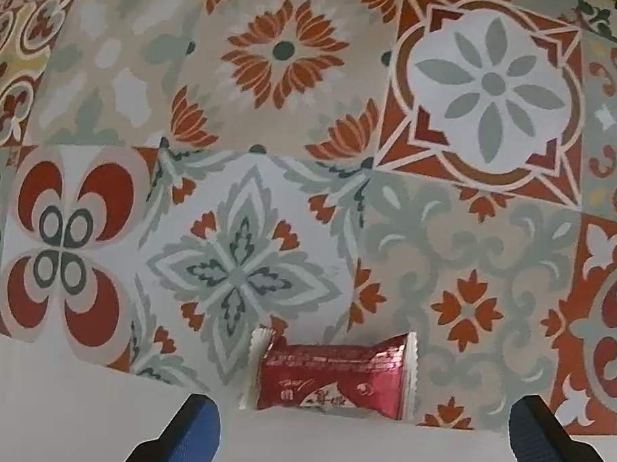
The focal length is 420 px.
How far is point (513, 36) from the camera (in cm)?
15.9
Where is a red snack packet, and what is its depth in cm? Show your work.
Position in the image: (370, 377)
Endpoints: (248, 365), (415, 377)
Size in the image = sqrt((415 - 248)^2 + (377 - 365)^2) = 167 px
Actual size: about 6.3 cm
Distance from the camera = focal length * actual size / size in the image = 420 * 6.3 / 167 = 15.8 cm
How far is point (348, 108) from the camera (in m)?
0.16
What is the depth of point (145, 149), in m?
0.16
